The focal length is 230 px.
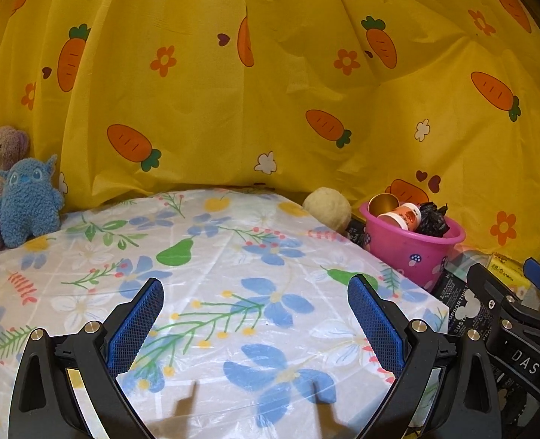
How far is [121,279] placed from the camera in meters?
0.275

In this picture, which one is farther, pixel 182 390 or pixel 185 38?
pixel 185 38

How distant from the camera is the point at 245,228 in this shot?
45.4 centimetres

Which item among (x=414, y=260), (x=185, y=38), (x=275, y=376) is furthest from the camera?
(x=185, y=38)

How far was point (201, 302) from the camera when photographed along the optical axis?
265 millimetres

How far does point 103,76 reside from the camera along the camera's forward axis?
1.126 feet

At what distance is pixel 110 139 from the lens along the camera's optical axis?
1.435ft

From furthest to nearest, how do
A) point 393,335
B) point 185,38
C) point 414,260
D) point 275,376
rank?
point 185,38, point 414,260, point 275,376, point 393,335

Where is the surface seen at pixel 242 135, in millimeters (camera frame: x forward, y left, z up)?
(502, 62, 194)

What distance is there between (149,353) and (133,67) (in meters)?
0.599

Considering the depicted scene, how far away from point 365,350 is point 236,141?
483 mm

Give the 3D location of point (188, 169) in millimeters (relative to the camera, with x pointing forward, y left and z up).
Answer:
(542, 204, 126)

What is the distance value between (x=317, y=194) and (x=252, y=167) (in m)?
0.197

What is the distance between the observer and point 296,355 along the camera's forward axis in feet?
0.679

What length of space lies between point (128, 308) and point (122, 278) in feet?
0.858

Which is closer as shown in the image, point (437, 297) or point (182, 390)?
point (182, 390)

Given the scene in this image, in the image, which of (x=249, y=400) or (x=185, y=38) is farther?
(x=185, y=38)

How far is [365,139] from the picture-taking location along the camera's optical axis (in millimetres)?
686

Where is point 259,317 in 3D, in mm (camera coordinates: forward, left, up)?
(255, 11, -117)

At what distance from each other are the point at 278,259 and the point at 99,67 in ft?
1.824

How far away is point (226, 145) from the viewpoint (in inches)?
20.21

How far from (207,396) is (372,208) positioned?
0.459 m

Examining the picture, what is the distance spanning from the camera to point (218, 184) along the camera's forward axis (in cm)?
59.5
